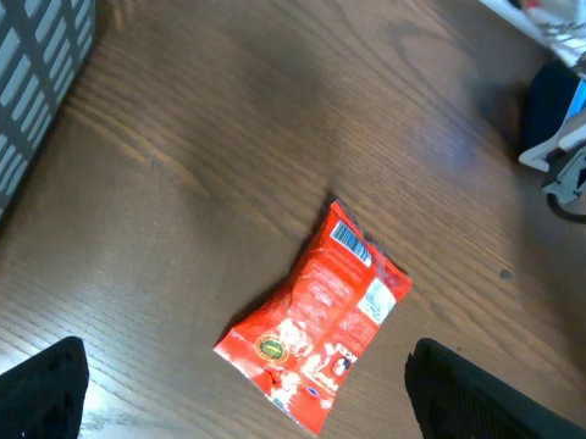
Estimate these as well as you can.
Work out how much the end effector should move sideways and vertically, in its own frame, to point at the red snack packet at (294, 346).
4.2 cm right, 16.5 cm down.
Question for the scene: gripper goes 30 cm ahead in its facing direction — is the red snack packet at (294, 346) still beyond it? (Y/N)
N.
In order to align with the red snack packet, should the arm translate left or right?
right
